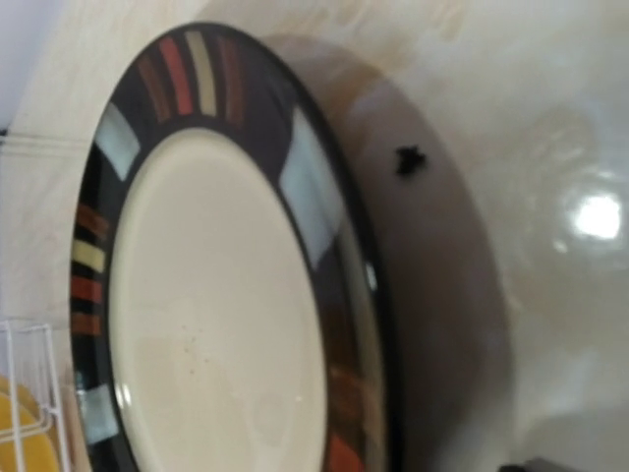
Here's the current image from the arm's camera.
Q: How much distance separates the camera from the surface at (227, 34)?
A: 126mm, roughly.
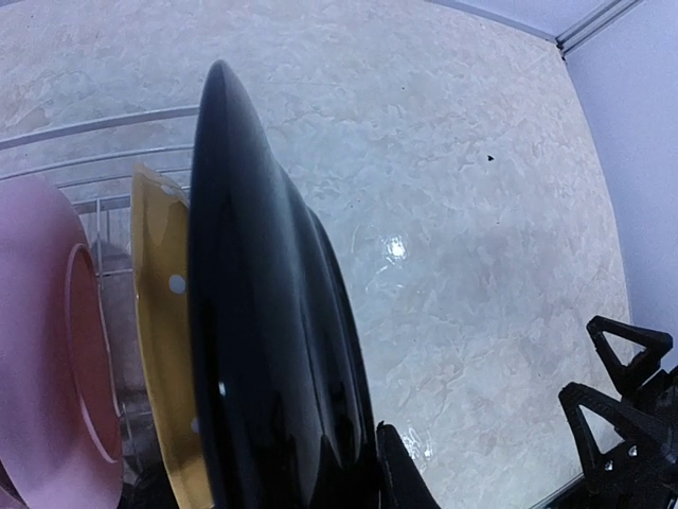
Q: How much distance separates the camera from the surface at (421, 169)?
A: 380mm, roughly.
